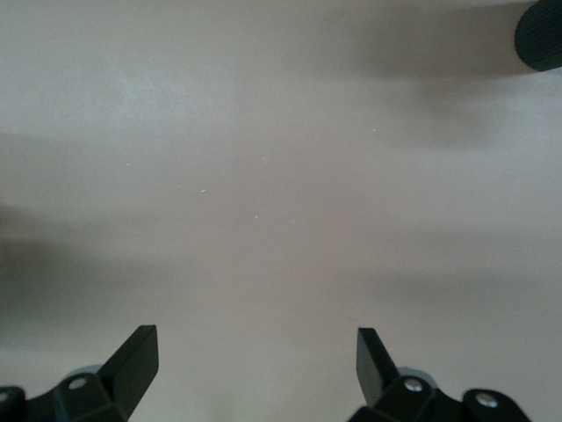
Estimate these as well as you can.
**Compute the depth of pixel (x=487, y=312) in camera coordinates.
(A) 8.5 cm
(B) 16.0 cm
(C) 56.2 cm
(D) 30.0 cm**
C

**quick q: pixel (x=72, y=259) under 100 cm from the cam?
(A) Yes
(B) No**
A

**Tell me if pixel (x=0, y=191) is nearer to the camera than 100 cm.
(A) Yes
(B) No**
A

**Which one is closer to the lens, pixel (x=96, y=54) or pixel (x=272, y=377), in this image?
(A) pixel (x=96, y=54)
(B) pixel (x=272, y=377)**
A

**Depth estimate for pixel (x=390, y=272), please.
(A) 26.4 cm
(B) 56.0 cm**
B

